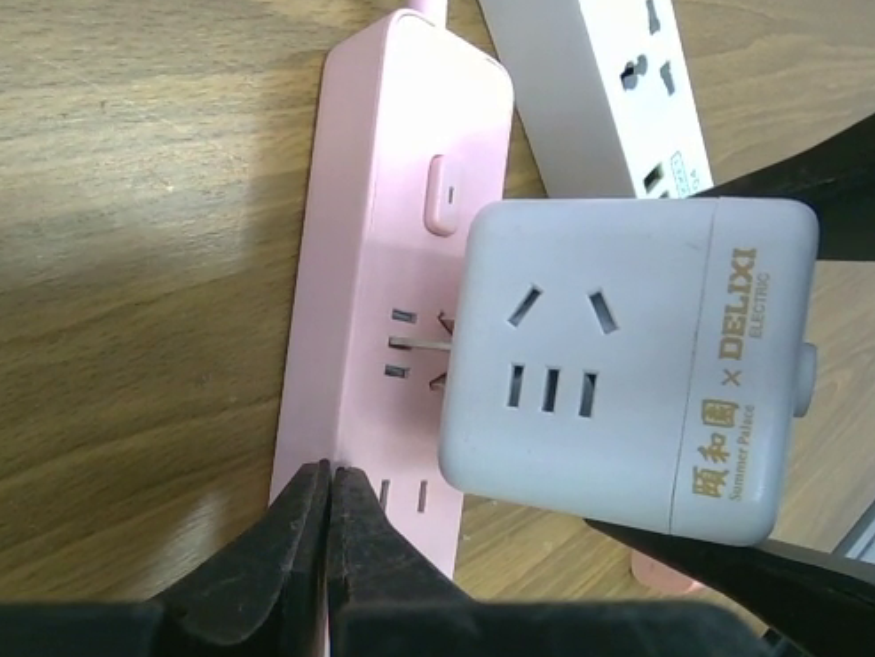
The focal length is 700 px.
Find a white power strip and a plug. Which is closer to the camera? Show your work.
White power strip: at (586, 36), depth ≈ 18.8 cm
Plug: at (632, 361), depth ≈ 11.3 cm
Compare the depths: 11.3 < 18.8
Closer to the camera: plug
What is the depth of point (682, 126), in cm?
22.4
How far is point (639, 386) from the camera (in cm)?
11.2
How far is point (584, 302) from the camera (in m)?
0.118
